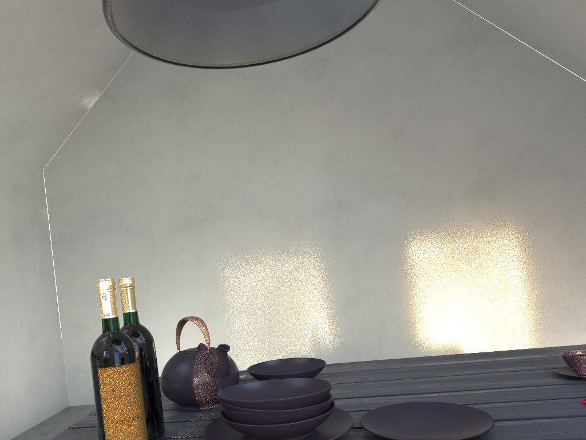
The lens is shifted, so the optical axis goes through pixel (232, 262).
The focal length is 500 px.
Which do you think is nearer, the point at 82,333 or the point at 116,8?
the point at 116,8

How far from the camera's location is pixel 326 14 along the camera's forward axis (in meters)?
0.88

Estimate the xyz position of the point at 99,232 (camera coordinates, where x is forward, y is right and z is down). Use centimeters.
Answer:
(491, -129, -30)

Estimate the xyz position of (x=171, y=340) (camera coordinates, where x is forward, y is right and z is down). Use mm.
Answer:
(4780, -579, 737)

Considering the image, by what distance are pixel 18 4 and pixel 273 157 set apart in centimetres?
233

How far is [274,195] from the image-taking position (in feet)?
15.1

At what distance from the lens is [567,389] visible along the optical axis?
110 centimetres

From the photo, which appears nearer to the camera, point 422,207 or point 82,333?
point 422,207

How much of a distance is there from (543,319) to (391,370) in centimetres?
353

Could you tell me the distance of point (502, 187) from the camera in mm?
4290

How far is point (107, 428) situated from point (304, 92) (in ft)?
13.8

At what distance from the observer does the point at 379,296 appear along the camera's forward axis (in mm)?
4459

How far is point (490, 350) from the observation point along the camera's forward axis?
430cm

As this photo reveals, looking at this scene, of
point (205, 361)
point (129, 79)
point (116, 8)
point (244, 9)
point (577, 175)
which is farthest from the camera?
point (129, 79)

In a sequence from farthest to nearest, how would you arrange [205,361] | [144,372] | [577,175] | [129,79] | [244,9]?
[129,79]
[577,175]
[205,361]
[144,372]
[244,9]

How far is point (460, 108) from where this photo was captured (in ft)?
14.3

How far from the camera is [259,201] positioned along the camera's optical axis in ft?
15.2

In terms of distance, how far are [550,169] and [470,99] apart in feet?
2.92

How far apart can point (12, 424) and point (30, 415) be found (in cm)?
25

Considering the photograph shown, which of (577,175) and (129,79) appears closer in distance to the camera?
(577,175)

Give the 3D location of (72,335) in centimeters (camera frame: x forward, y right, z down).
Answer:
(495, -158, 72)

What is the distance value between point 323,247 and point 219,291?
3.42ft

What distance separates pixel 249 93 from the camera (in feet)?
15.3
